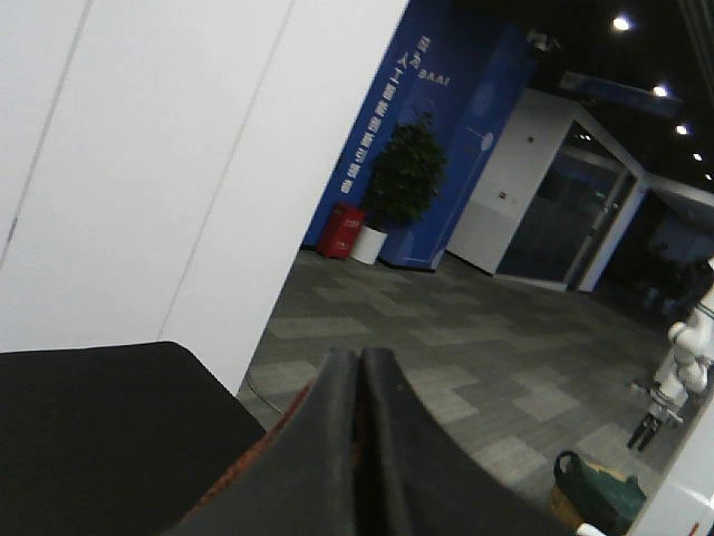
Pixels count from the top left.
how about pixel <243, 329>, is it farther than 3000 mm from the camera Nope
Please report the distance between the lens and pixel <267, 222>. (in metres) 1.499 m
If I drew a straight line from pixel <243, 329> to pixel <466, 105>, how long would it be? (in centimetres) 544.5 cm
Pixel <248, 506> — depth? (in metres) 0.064 m
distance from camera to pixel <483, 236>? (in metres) 7.742 m
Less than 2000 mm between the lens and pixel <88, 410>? Yep
